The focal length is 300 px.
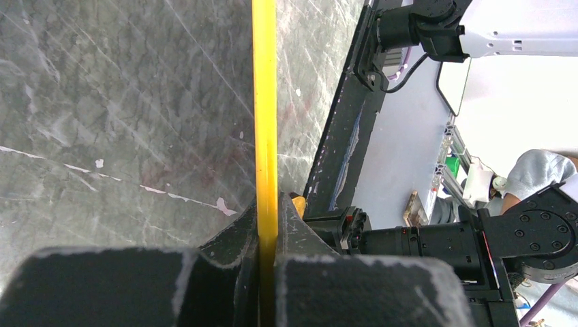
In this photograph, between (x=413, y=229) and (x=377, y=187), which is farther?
(x=377, y=187)

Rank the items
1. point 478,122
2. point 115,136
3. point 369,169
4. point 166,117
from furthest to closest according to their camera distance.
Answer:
1. point 478,122
2. point 369,169
3. point 166,117
4. point 115,136

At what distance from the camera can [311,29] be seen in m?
0.392

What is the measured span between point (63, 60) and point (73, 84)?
1.7 cm

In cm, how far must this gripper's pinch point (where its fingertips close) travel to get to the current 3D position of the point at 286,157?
24.2

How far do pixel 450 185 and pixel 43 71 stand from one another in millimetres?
973

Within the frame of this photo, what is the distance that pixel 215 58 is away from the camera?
11.68 inches

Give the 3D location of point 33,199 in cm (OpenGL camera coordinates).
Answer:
(-18.3, -2.5, -20.9)

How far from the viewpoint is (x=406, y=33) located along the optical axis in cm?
45.4

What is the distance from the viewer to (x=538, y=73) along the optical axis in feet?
4.291

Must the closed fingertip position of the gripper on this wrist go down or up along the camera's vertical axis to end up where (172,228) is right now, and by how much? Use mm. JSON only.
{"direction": "down", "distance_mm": 45}

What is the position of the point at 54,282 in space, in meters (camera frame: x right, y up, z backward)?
(-0.026, -0.013, -0.032)

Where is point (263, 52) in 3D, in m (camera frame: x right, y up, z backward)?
(-0.007, 0.030, -0.079)

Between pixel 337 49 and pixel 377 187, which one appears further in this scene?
pixel 377 187

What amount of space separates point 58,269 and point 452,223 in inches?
12.79

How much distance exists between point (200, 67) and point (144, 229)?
0.533ft

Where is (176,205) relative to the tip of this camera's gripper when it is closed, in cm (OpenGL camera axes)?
(-10.4, -2.2, -13.9)

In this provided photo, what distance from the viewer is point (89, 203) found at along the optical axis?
235 millimetres

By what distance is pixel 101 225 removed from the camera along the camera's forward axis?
243 millimetres

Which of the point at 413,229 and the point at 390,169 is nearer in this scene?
the point at 413,229

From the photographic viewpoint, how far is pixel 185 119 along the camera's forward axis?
0.929ft

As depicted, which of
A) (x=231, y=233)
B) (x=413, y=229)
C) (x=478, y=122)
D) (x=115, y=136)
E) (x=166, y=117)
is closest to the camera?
(x=231, y=233)

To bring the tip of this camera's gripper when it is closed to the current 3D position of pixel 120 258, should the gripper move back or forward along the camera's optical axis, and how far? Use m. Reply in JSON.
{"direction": "back", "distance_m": 0.115}

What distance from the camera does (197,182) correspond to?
302mm

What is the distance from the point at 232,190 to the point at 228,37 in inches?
6.47

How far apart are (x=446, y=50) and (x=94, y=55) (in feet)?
1.418

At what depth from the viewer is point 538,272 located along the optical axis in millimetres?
239
